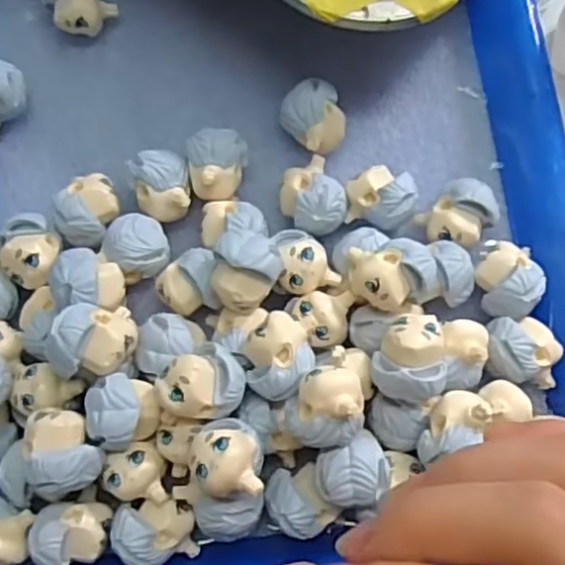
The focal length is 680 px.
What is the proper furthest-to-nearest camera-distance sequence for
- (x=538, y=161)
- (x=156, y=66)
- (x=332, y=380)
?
(x=156, y=66) > (x=538, y=161) > (x=332, y=380)

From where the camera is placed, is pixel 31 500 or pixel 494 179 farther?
pixel 494 179

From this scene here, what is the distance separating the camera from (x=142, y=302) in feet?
0.861

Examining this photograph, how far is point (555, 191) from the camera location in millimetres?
249

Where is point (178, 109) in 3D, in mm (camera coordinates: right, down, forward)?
(-43, -72, 281)

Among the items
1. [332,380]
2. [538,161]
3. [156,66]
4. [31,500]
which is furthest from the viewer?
[156,66]

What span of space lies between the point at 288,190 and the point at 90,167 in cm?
8.4

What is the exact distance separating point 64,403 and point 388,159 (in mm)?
155

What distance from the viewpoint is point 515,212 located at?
26.5cm

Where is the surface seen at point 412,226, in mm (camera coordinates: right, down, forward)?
(51, -22, 263)

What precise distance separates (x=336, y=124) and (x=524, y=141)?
2.87 inches

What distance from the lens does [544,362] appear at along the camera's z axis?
9.28 inches

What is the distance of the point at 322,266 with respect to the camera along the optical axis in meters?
0.241

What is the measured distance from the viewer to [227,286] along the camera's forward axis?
0.226 m

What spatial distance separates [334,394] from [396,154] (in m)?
0.117

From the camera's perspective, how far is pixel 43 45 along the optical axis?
0.944ft

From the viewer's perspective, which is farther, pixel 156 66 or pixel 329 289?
pixel 156 66

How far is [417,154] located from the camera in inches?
10.82

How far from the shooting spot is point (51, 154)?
0.278 metres

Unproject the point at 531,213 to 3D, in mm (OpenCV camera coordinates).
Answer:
(95, -26, 257)

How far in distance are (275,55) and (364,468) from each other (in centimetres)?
17.2

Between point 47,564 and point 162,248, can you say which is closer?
point 47,564
